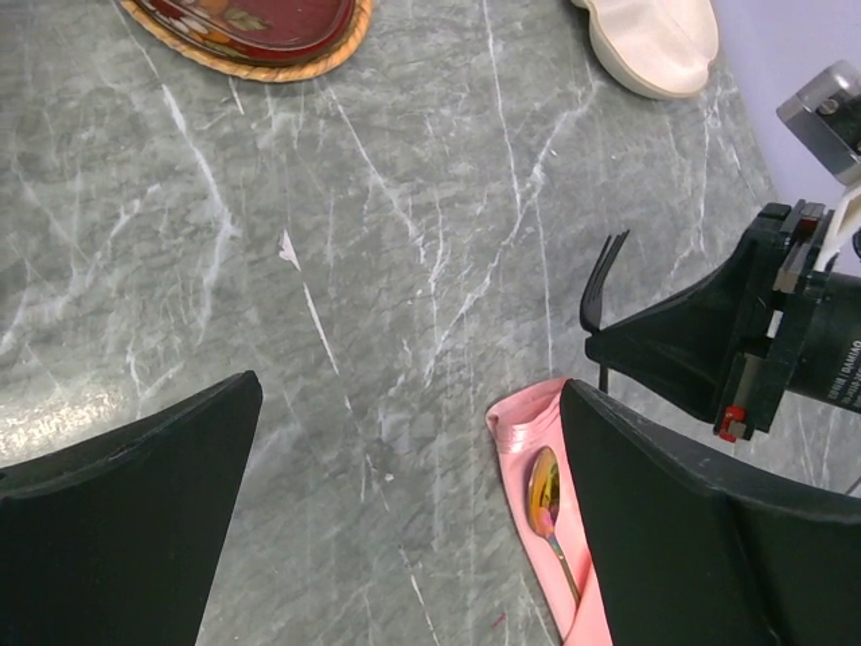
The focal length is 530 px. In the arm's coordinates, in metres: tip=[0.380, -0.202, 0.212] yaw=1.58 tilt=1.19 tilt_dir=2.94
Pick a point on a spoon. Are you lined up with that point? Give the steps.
Spoon: at (542, 498)
Where the gripper would land if lowered vertically: (269, 427)
Offset right in the picture: about 0.188 m
Offset up in the picture: about -0.042 m
Picture right, in the arm's axes = (cos(yaw), sin(yaw)) = (cos(1.58), sin(1.58)) = (-0.009, 1.000)
Picture up, in the arm's axes = (-sin(yaw), cos(yaw)) = (-1.000, -0.009)
Move = offset right * picture right + offset up * picture up = 0.188 * (-0.009, 1.000) + (-0.042) * (-1.000, -0.009) = (0.040, 0.188) m
Target = tip + move = (0.380, -0.202) + (0.040, 0.188) = (0.420, -0.014) m
Distance to move = sqrt(0.040^2 + 0.188^2) = 0.192 m
Lined up (within 0.02 m)? 0.192 >= 0.02, so no
